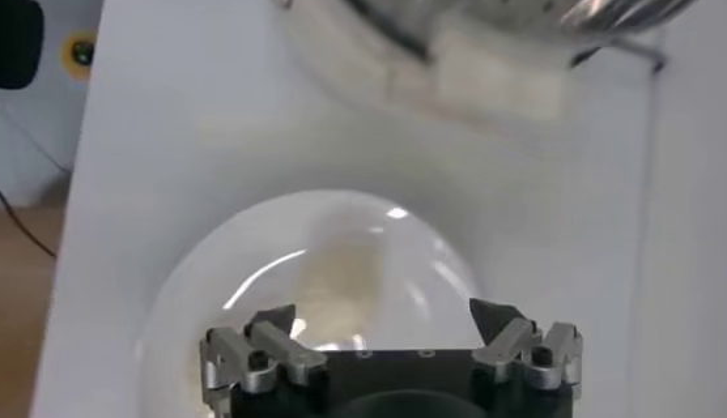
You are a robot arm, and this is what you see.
### please estimate depth for the surface at (16, 97)
A) 31.9 in B) 68.1 in
A) 31.9 in

### For this photo, is the surface at (56, 414) or the surface at (3, 324) closer to the camera?
A) the surface at (56, 414) B) the surface at (3, 324)
A) the surface at (56, 414)

### How far is it from the surface at (24, 314) over to the surface at (56, 414)?
A) 36.2 in B) 50.7 in C) 25.8 in D) 71.2 in
A) 36.2 in

### Between the surface at (24, 314) and the surface at (194, 45), which is nearer the lens?
A) the surface at (24, 314) B) the surface at (194, 45)
B) the surface at (194, 45)

### What distance separates the surface at (194, 45) from the surface at (16, 97)?
A) 17.1 in B) 11.1 in C) 7.2 in D) 26.2 in
D) 26.2 in

### Has the surface at (336, 180) got more than 23 in of space between it and the camera?
A) Yes B) No
B) No

